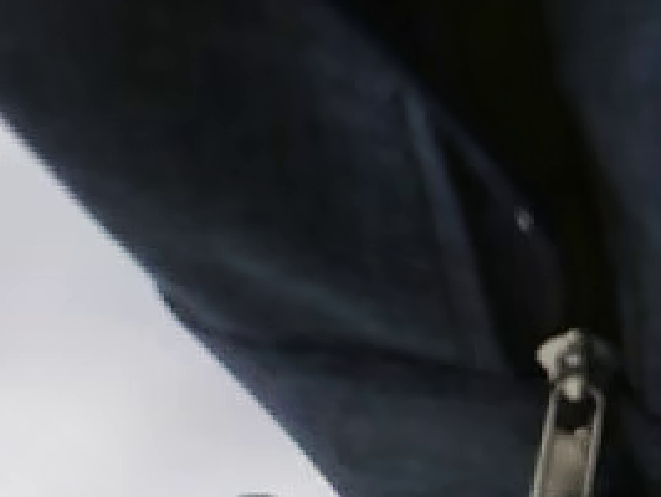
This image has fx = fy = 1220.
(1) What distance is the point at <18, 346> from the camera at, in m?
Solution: 0.235 m
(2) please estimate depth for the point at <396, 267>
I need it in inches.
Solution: 4.2 in
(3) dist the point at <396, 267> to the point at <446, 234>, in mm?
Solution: 6 mm
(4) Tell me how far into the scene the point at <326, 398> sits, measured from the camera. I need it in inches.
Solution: 5.2 in
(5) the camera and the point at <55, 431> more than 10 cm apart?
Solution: yep
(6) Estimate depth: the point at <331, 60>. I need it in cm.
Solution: 9.2 cm
